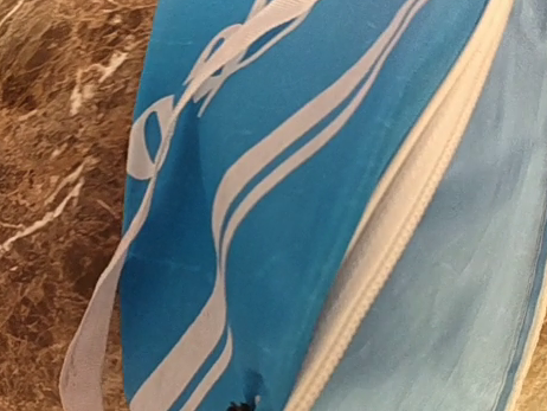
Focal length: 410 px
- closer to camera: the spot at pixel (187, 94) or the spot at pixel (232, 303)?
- the spot at pixel (232, 303)
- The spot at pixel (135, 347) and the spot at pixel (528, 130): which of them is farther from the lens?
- the spot at pixel (135, 347)
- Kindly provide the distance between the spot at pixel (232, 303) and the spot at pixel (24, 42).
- around 22 centimetres
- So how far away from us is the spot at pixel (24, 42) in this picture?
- around 22 centimetres
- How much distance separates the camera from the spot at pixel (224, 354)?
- around 15 centimetres
